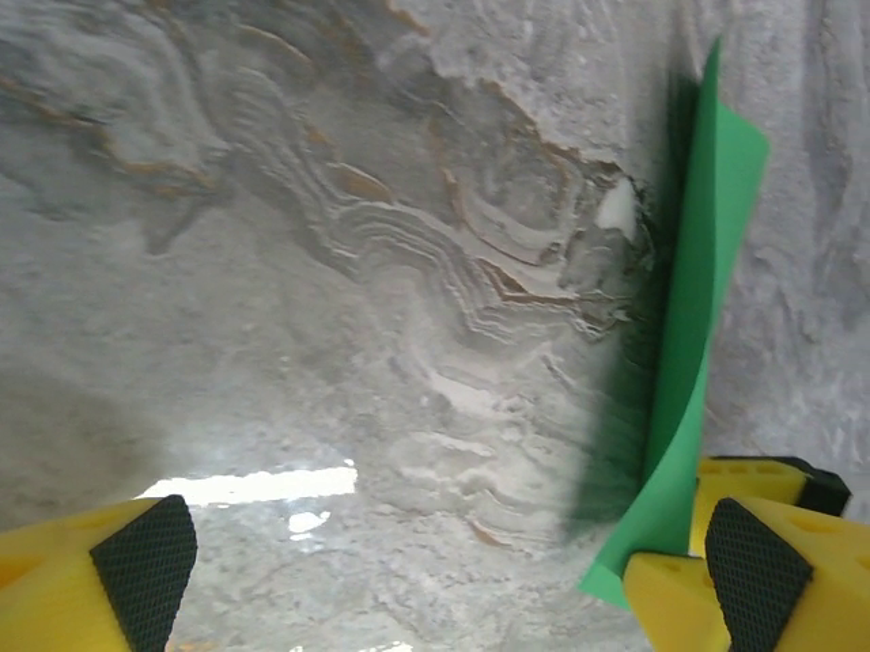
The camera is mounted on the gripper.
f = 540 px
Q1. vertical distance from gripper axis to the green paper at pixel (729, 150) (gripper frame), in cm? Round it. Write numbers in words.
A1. Up five centimetres.

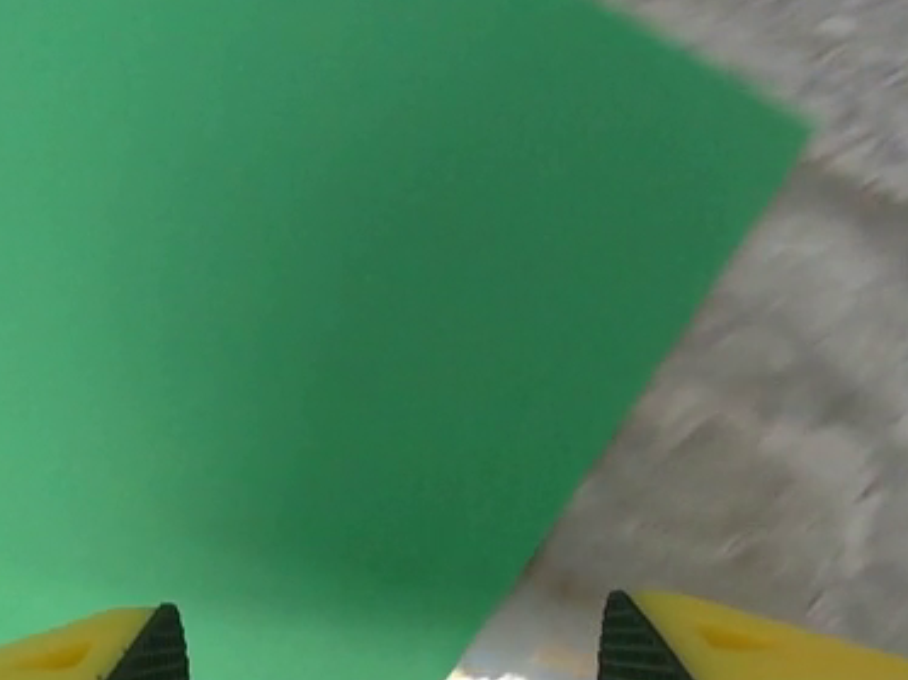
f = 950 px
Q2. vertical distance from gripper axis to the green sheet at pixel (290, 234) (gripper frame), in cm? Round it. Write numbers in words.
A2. Up three centimetres.

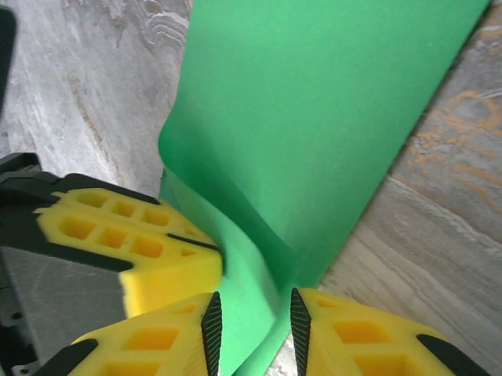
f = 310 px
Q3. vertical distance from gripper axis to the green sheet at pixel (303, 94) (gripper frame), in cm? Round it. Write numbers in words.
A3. Up six centimetres.

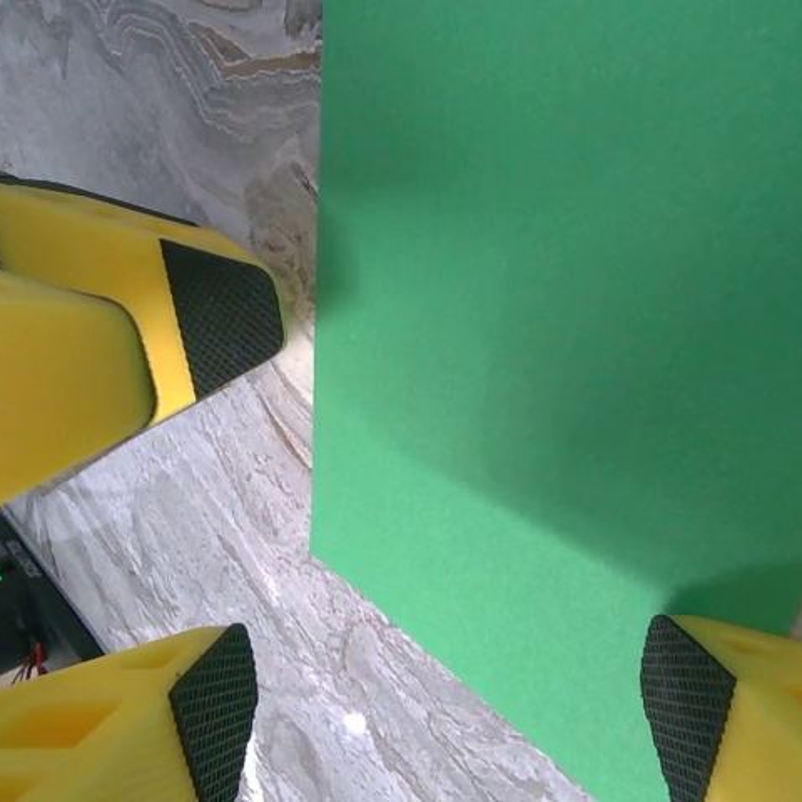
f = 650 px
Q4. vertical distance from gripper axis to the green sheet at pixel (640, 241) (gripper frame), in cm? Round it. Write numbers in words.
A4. Up six centimetres.

